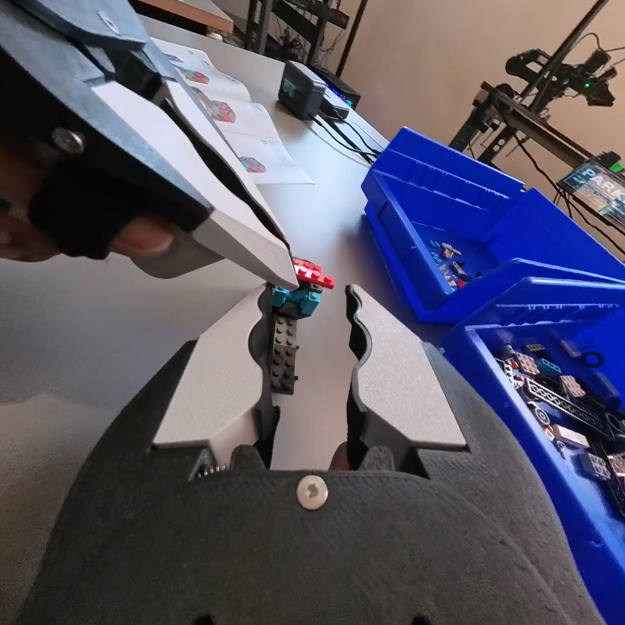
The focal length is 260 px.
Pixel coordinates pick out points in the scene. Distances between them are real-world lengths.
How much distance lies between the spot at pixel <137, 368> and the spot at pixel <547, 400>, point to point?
33.9 centimetres
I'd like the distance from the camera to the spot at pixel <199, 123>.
11.5 centimetres
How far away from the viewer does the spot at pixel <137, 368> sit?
15.0 centimetres
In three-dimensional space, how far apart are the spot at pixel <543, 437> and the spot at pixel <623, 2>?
277.4 centimetres
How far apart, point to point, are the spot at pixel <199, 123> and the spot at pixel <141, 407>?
11.7 centimetres
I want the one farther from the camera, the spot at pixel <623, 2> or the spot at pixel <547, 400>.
The spot at pixel <623, 2>
